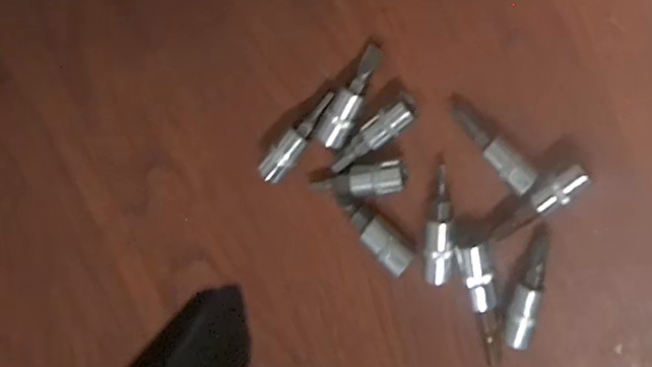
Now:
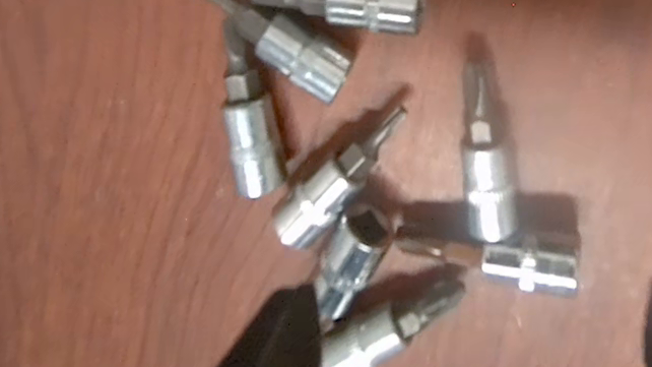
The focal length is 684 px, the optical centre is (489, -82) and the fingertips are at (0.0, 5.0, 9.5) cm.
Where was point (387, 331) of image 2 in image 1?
[526, 293]
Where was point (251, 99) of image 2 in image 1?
[369, 221]
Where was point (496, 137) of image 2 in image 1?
[491, 135]
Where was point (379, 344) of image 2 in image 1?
[527, 304]
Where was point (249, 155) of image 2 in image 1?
[385, 251]
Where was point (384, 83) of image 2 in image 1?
[426, 159]
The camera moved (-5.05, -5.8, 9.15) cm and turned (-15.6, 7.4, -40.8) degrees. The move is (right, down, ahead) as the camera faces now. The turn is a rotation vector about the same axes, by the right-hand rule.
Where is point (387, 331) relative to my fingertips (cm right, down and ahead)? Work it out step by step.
Same point in image 1: (526, 293)
Lens distortion: small
Without the rotation = (526, 293) rotated by (15.6, -7.4, 40.8) degrees = (270, 7)
Shift in y = 7 - 331 = -324 px
Pixels from centre = 7 - (-82) = 89 px
Depth = (focal length * move down - pixels from centre * move ahead) / shift = (684 * (-5.8) - 89 * 9.15) / (-324) = (-3967.2 - 814.35) / (-324) = -4781.55 / (-324) = 14.8 cm
Right of the camera: about -2.2 cm
Down from the camera: about 8.3 cm
From the fingertips = (right, down, depth) - fingertips = (-2.2, 8.3, 14.8) - (0.0, 5.0, 9.5) = (-2.2, 3.3, 5.3) cm
Between the fingers? no
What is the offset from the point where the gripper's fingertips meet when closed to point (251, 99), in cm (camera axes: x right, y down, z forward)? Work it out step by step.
Same point in image 1: (369, 221)
Lens distortion: small
Without the rotation = (369, 221) rotated by (15.6, -7.4, 40.8) degrees = (185, -136)
Shift in y = -136 - 99 = -235 px
Pixels from centre = -136 - (-82) = -54 px
Depth = (focal length * move down - pixels from centre * move ahead) / shift = (684 * (-5.8) - (-54) * 9.15) / (-235) = (-3967.2 - (-494.1)) / (-235) = -3473.1 / (-235) = 14.8 cm
Right of the camera: about -5.1 cm
Down from the camera: about 3.6 cm
From the fingertips = (right, down, depth) - fingertips = (-5.1, 3.6, 14.8) - (0.0, 5.0, 9.5) = (-5.1, -1.4, 5.3) cm
Between the fingers? no
